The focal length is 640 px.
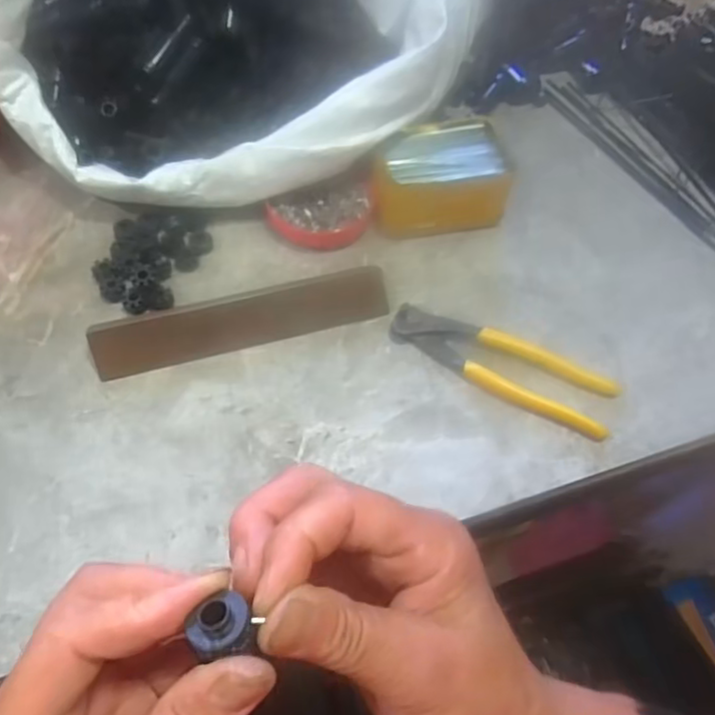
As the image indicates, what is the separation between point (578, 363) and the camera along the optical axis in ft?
1.605

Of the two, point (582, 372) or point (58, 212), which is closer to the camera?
point (582, 372)

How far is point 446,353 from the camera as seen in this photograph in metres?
0.476

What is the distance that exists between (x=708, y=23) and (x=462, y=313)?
1.326ft

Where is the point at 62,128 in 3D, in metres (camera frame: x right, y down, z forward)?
(-0.246, -0.191, 0.518)

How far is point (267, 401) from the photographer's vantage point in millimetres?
447

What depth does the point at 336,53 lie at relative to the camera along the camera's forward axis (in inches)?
21.56

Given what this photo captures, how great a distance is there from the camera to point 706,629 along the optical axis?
1.146 meters

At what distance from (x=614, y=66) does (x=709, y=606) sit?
0.967 metres

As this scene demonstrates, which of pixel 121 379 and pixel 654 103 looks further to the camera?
pixel 654 103

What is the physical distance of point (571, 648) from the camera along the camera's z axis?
111.2 cm

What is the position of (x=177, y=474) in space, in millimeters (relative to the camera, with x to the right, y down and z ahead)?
(-117, 75, 411)

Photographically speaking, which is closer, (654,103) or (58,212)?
(58,212)

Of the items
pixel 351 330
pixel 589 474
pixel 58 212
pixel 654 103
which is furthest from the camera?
pixel 654 103

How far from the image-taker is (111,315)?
0.476m

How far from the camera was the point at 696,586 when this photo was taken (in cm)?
116.5

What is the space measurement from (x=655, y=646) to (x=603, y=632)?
0.090 metres

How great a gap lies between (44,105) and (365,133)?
0.258 m

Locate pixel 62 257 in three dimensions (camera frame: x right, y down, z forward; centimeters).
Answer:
(-23.8, -8.0, 50.3)

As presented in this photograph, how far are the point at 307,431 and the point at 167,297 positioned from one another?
151mm

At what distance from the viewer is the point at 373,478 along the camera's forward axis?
1.375ft

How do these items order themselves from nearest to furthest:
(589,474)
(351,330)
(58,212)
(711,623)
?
(589,474) → (351,330) → (58,212) → (711,623)

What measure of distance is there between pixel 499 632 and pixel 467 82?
22.59 inches
